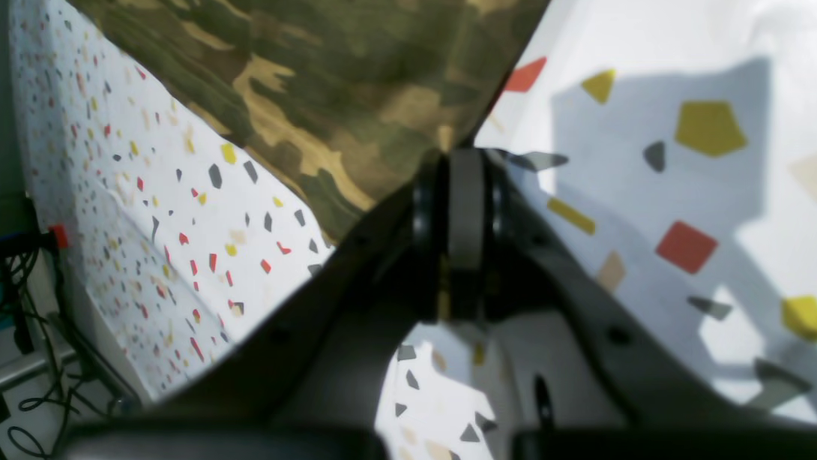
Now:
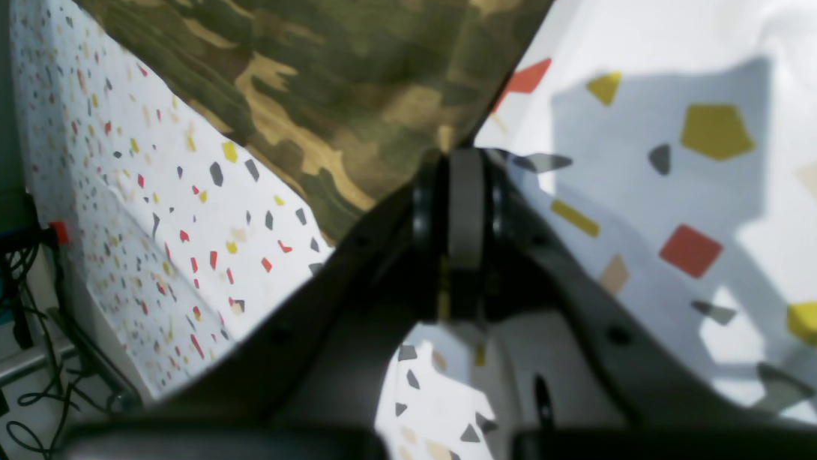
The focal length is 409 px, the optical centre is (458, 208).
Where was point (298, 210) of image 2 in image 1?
[297, 211]
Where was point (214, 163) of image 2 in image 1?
[213, 166]
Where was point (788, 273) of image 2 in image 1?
[784, 269]
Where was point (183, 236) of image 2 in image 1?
[182, 238]
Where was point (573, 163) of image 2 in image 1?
[569, 161]
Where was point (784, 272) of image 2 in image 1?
[780, 267]
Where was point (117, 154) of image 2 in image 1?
[116, 158]
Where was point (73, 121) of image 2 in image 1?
[73, 124]
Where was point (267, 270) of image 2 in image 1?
[266, 272]
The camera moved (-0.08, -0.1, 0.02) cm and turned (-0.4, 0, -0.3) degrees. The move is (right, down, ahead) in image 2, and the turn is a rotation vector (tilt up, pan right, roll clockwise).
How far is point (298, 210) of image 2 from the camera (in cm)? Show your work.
In image 1: (297, 211)
Lens distortion: small
Without the rotation = (297, 211) rotated by (0.4, 0, 0.3) degrees = (297, 207)
Disparity in y = 207 - 210 = -3 px, too small to triangulate
Estimated depth ≈ 18.2 cm
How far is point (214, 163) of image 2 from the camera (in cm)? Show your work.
In image 1: (213, 166)
Lens distortion: small
Without the rotation = (213, 166) rotated by (0.4, 0, 0.3) degrees = (213, 162)
Disparity in x = 213 - 214 = -1 px, too small to triangulate
Estimated depth ≈ 21.8 cm
